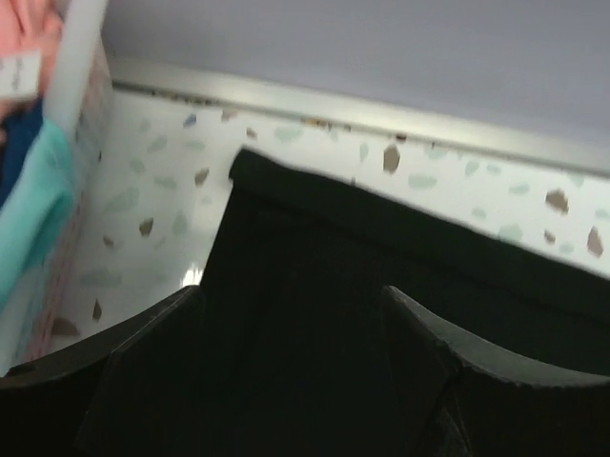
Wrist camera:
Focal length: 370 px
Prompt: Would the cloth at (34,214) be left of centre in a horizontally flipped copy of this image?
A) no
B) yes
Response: A) no

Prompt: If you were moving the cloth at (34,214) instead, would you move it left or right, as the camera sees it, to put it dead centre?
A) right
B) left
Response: A) right

